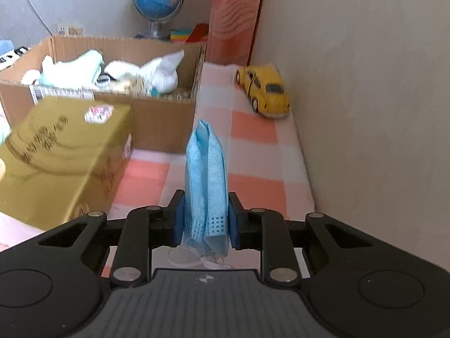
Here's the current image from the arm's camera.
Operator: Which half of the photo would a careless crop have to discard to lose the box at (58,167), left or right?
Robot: left
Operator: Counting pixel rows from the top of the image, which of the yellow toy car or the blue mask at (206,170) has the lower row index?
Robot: the yellow toy car
